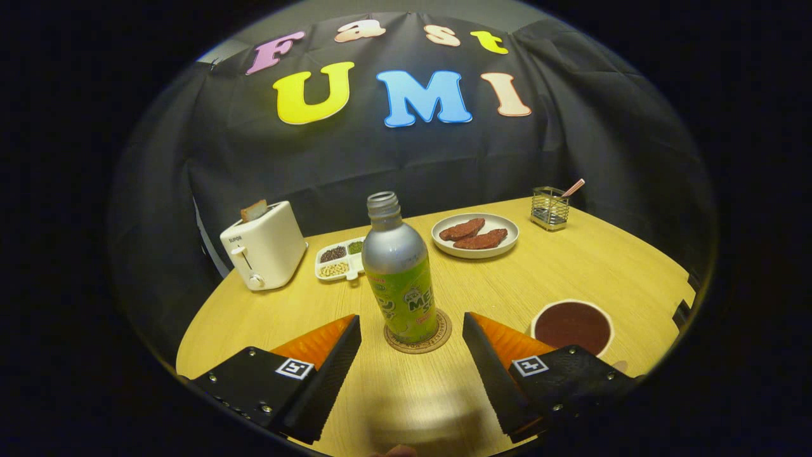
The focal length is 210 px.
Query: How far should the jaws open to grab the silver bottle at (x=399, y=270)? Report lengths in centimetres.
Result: 5.4 centimetres.
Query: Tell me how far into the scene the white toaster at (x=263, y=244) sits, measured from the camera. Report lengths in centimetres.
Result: 31.6 centimetres.
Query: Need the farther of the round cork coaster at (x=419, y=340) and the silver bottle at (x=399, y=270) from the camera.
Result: The round cork coaster.
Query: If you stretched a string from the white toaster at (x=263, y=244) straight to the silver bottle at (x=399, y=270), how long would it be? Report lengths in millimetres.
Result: 309 millimetres.
